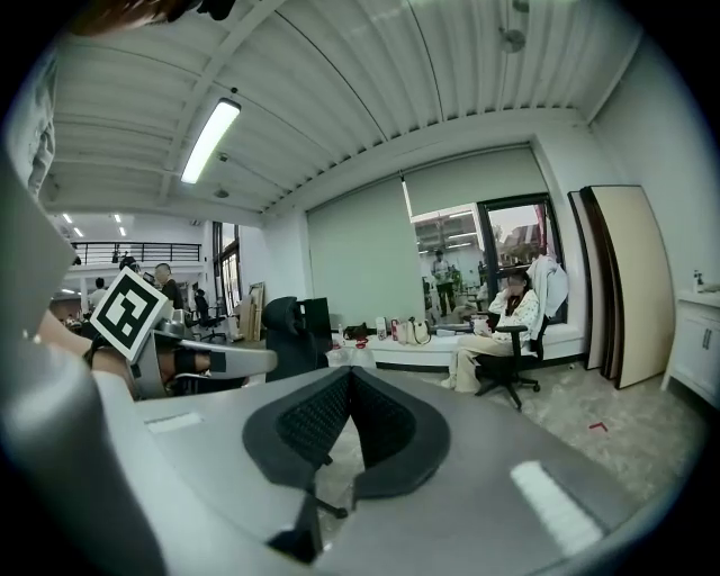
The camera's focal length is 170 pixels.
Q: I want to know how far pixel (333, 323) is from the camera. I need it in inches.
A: 109.1
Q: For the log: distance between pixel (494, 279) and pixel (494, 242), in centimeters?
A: 45.2
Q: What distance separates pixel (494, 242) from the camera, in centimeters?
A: 169.7
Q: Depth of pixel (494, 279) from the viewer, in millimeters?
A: 1720
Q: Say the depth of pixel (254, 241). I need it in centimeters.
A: 350.2
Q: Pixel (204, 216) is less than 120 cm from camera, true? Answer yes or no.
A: No.
